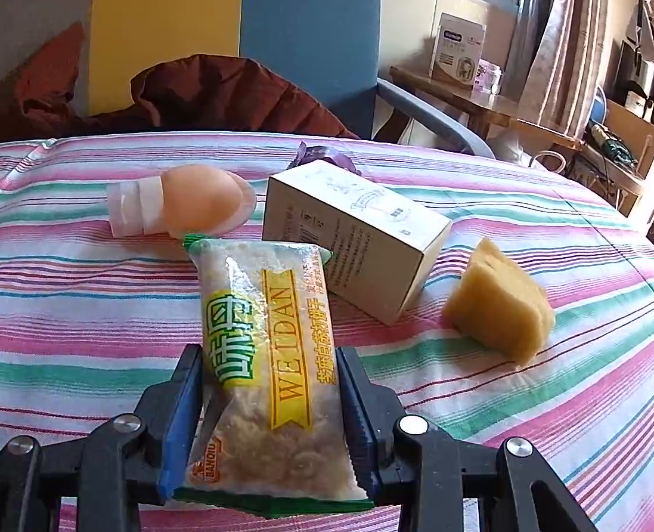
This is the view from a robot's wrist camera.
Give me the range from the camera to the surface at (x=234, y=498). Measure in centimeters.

I'd say 8.1 cm.

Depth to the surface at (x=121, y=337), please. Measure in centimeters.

Looks like 14.6 cm.

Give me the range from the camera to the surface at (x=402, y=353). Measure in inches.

Its depth is about 7.1 in.

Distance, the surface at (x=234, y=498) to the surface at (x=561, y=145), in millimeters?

Close to 1272 mm.

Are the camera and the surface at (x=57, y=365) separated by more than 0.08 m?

Yes

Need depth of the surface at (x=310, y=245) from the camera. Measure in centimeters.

About 14.0 cm.

